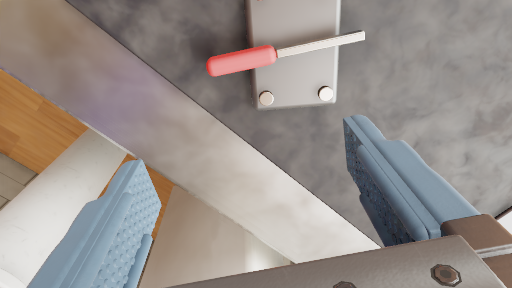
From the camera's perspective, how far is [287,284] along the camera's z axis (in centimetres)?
6.1

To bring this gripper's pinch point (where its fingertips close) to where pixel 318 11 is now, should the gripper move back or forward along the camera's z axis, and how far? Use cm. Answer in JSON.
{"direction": "forward", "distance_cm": 20.3}

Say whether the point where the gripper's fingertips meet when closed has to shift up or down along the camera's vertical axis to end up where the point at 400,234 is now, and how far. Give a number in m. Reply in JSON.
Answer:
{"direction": "down", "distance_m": 0.018}

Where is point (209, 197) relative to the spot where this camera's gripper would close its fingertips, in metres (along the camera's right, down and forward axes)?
(-0.068, 0.073, 0.338)

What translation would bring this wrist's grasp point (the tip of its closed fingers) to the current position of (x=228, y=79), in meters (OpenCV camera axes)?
(-0.030, -0.091, 0.248)

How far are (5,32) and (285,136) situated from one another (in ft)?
1.189

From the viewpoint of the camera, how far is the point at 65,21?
0.371 m

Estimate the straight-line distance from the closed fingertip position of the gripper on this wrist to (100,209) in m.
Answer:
0.066

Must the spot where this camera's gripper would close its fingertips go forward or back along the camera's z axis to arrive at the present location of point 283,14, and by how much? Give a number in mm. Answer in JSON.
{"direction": "forward", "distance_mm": 203}

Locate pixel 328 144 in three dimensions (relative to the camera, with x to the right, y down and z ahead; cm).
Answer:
(10.2, 0.1, 44.9)

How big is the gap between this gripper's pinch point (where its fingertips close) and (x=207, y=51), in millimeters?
267

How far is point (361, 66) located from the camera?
1.315 feet

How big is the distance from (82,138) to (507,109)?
2.655 ft

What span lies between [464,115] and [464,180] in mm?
112

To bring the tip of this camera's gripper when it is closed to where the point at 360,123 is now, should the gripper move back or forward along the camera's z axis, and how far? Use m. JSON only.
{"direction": "back", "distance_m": 0.019}

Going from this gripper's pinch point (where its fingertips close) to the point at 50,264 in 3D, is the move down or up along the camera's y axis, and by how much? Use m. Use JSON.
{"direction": "down", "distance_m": 0.026}

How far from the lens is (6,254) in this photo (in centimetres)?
43.7

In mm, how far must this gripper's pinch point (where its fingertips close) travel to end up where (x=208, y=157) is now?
313

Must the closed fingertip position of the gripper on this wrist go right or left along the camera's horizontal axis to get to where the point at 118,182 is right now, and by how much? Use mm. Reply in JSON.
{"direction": "left", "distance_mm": 53}

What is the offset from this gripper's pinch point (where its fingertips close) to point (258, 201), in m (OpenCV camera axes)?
(0.008, 0.081, 0.345)
